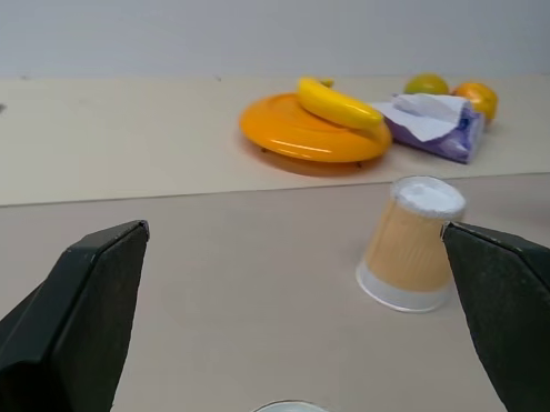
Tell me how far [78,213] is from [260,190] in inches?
7.08

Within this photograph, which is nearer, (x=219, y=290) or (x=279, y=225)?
(x=219, y=290)

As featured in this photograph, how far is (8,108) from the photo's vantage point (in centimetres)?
58.7

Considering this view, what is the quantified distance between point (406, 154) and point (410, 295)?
28.4 cm

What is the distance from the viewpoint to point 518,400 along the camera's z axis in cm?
7.7

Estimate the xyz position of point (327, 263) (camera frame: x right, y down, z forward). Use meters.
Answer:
(0.044, 0.049, 0.369)

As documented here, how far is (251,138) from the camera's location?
1.660 feet

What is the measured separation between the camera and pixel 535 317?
0.073 m

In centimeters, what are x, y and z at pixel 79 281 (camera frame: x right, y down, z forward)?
(-3.1, 1.2, 6.9)

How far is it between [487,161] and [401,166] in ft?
0.407

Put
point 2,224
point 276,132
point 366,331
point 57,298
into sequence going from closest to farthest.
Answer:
point 57,298
point 366,331
point 2,224
point 276,132

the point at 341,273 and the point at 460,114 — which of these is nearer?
the point at 341,273

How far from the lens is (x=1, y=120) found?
1.816 ft

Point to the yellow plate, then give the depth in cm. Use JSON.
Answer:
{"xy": [312, 137], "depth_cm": 48.9}

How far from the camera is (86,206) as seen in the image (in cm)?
40.8

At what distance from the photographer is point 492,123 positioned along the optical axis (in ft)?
2.268

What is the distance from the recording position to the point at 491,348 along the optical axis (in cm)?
8.5

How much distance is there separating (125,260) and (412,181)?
27.4 centimetres
